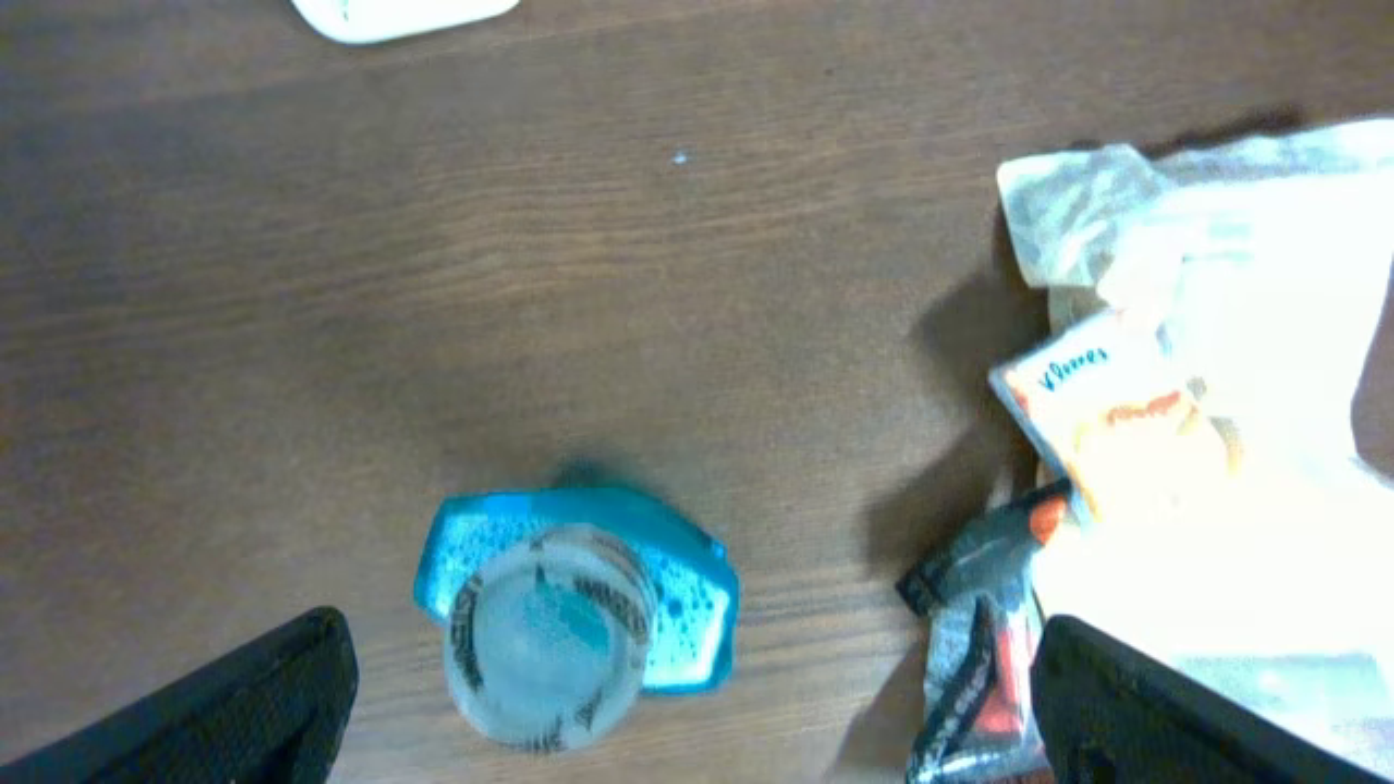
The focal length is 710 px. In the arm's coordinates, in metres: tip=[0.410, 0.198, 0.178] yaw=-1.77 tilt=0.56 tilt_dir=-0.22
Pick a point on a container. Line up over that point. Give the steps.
Container: pixel (571, 615)
Where the gripper would land: (686, 592)
Error right in the image ≈ -0.017 m
Error up in the image ≈ 0.003 m
Image right, in the arm's axes = (cos(yaw), sin(yaw)) = (cos(-1.77), sin(-1.77)) = (-0.198, -0.980)
Image up, in the arm's axes = (-sin(yaw), cos(yaw)) = (0.980, -0.198)
Move = error right × image right + error up × image up = -0.017 × (-0.198, -0.980) + 0.003 × (0.980, -0.198) = (0.006, 0.016) m
New position = tip + move = (0.410, 0.198) + (0.006, 0.016) = (0.416, 0.214) m
Distance to move = √(0.006² + 0.016²) = 0.017 m
Already lined up (within 0.02 m)? 0.017 < 0.02, so yes
